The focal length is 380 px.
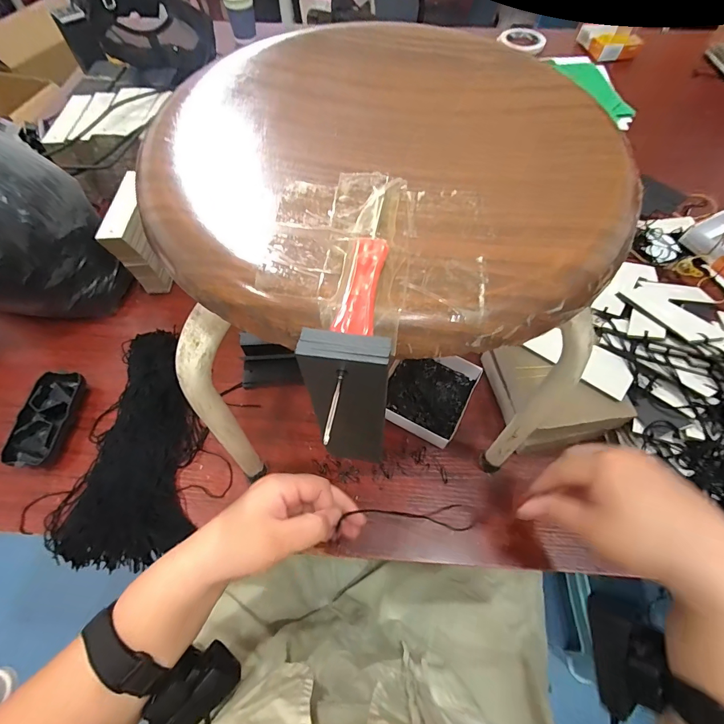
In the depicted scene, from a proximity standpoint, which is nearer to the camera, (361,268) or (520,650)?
(361,268)

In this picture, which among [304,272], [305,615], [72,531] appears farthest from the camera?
[305,615]

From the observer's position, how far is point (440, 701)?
1.218 ft

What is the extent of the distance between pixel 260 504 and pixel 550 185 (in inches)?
11.15

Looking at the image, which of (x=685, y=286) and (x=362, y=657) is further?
(x=685, y=286)

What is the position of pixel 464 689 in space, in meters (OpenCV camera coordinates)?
(0.107, 0.341, 0.394)

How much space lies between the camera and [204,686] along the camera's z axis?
278 millimetres

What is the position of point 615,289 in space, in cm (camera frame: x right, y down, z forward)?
(32.3, -9.2, 48.1)

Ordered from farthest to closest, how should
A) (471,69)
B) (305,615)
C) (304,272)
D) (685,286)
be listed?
(685,286) > (305,615) > (471,69) > (304,272)

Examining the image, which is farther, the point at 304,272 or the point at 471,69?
the point at 471,69

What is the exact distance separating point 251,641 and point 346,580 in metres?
0.154

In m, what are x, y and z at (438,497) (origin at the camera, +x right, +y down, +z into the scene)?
(0.081, 0.146, 0.405)

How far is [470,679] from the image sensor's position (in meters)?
0.404

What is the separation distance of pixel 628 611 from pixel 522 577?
28.1cm

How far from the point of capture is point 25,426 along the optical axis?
0.422 meters

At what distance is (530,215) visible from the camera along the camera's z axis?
0.195 metres

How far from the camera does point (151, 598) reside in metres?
0.268

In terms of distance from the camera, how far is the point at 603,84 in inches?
32.59

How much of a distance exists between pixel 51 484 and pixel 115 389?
12.0 cm

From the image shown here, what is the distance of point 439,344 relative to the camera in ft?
0.528

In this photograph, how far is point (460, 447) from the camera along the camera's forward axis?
1.413 ft

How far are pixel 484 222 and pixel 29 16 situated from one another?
2.848 m

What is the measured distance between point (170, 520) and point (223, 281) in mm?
329
